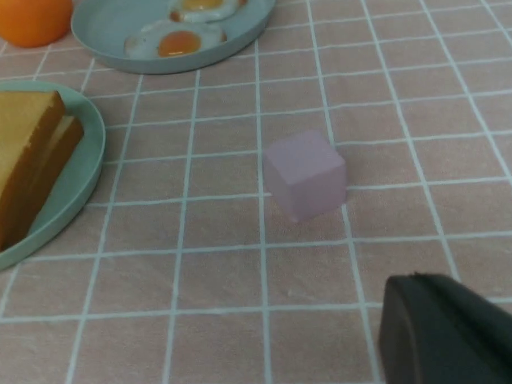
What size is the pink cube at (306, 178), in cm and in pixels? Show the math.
Actual size ≈ 4.6 cm
Edge pixels: (290, 137), (320, 213)
Size in pixels = √((320 - 290)² + (213 - 137)²) = 82 px
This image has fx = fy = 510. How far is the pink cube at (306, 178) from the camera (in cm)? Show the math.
Distance = focal length · actual size / size in pixels = 510 · 4.6 / 82 = 28.6 cm
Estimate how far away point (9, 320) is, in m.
0.276
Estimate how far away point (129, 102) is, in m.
0.402
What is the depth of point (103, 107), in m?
0.402
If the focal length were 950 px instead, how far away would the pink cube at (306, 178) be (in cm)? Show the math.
Distance = focal length · actual size / size in pixels = 950 · 4.6 / 82 = 53.3 cm
